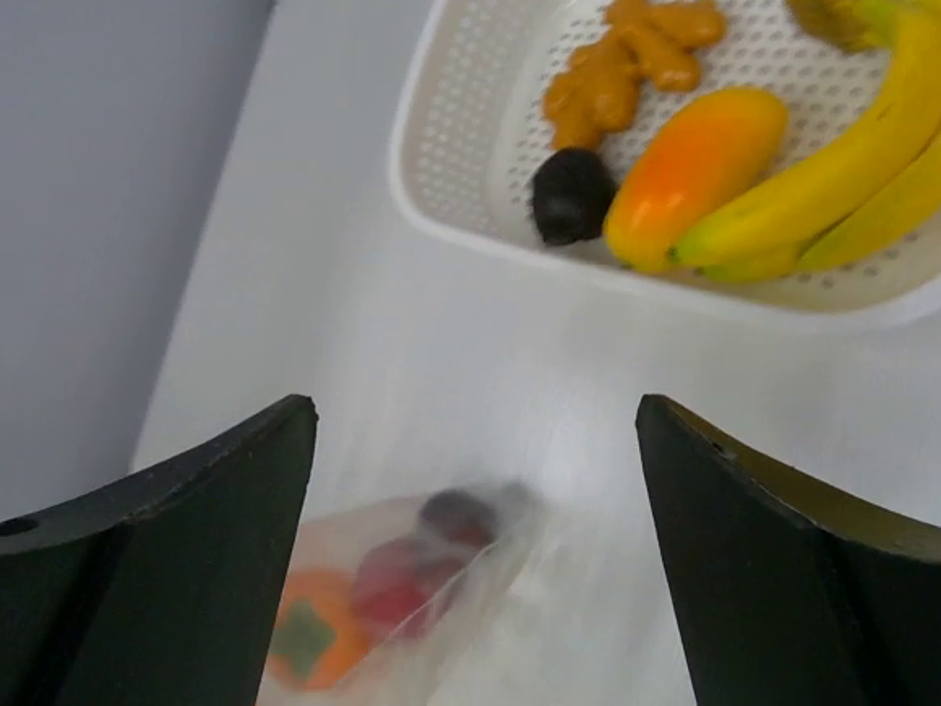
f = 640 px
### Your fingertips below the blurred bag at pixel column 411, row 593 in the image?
no

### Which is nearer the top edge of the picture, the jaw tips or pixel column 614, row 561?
the jaw tips

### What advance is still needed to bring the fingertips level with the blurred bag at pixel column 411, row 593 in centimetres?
4.5

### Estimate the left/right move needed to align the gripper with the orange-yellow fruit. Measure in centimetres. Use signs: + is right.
+11.2

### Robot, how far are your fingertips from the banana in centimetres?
22.9

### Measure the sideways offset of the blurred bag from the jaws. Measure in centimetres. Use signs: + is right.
-4.7

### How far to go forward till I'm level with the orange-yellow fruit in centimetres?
19.6

